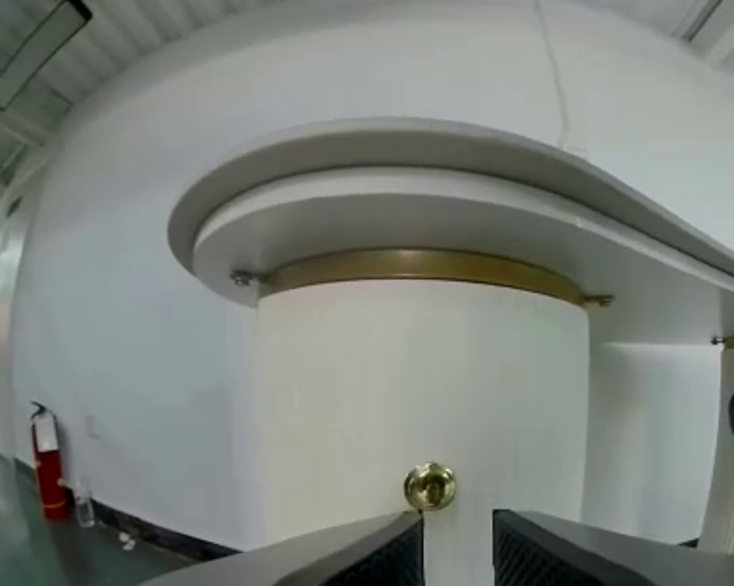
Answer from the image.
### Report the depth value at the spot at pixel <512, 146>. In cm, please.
11.6 centimetres

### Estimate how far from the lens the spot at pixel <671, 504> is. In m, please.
0.380 metres

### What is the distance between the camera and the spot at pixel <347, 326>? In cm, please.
15.4 centimetres

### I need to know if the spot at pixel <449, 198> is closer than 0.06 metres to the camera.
no

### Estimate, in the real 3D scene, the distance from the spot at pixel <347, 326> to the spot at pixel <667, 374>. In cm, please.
92.0 centimetres

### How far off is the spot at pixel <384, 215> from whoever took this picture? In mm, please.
154 millimetres

